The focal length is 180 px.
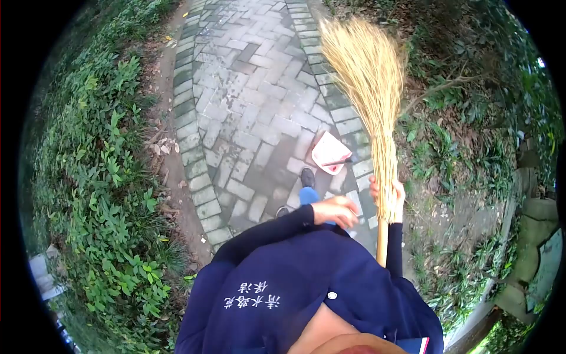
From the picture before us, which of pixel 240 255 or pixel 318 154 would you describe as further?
pixel 318 154

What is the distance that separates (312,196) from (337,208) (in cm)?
77.9

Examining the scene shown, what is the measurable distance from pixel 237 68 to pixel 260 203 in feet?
4.287

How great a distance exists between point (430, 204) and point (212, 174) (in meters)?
2.160

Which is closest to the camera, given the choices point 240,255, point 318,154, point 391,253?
point 240,255

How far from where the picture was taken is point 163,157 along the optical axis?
4.686 ft

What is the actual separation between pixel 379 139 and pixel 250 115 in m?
1.180

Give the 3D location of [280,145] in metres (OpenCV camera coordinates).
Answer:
(-0.115, -0.310, 1.392)

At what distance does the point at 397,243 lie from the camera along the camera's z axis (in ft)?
1.429

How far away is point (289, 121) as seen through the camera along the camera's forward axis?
138.3 centimetres

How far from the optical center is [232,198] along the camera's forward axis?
54.43 inches

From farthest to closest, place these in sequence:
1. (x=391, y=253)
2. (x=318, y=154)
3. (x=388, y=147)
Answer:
(x=318, y=154), (x=388, y=147), (x=391, y=253)

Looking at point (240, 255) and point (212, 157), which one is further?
point (212, 157)

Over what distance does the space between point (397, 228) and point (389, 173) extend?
157mm

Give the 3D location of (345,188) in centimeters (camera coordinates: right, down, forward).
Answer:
(40.4, 3.4, 143.3)

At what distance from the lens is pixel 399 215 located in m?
0.450

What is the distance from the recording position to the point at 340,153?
54.93 inches

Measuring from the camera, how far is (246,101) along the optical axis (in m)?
1.404

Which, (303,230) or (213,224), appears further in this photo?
(213,224)

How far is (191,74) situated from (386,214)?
2.106 metres

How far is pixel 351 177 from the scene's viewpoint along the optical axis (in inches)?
56.14

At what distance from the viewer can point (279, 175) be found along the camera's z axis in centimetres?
139.2

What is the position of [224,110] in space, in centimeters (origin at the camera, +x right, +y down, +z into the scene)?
(-62.3, -65.2, 140.9)
